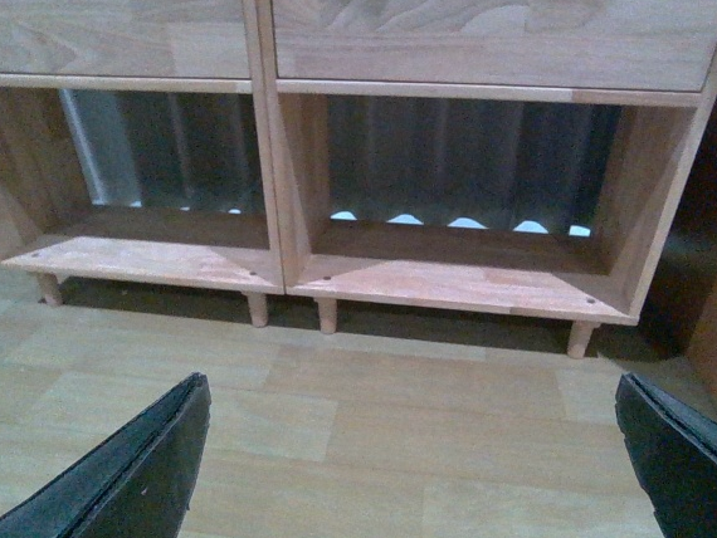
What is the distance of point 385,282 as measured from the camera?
94.1 centimetres

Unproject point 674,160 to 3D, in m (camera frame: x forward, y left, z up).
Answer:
(0.691, -0.444, 0.153)

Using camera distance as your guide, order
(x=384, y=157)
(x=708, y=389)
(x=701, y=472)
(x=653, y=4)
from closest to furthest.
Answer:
(x=701, y=472) < (x=653, y=4) < (x=708, y=389) < (x=384, y=157)

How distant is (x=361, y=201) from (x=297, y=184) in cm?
28.4

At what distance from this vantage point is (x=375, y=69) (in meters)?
0.694

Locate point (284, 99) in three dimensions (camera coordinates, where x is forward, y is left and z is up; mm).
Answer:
(763, 111, 255)

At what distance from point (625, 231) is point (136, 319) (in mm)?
932

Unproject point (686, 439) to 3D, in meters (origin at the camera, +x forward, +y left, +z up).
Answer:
(0.079, -0.053, -0.028)

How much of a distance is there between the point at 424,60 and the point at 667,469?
667 mm

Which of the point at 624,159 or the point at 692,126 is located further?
the point at 624,159

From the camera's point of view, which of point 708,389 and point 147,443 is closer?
point 147,443

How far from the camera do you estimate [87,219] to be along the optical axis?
3.772 feet

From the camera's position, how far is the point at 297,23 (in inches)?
27.13

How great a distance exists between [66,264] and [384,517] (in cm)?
78.8

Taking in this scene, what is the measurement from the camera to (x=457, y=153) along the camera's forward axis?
1.055m

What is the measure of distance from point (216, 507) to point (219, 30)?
65.2 cm

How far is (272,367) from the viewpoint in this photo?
34.91 inches

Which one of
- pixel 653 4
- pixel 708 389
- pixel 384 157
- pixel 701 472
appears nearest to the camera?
pixel 701 472

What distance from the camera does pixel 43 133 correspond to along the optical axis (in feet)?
3.441

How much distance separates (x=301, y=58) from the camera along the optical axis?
0.712 metres

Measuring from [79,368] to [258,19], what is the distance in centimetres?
66.5

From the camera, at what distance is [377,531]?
2.082 feet

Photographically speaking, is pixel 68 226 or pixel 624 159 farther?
pixel 68 226
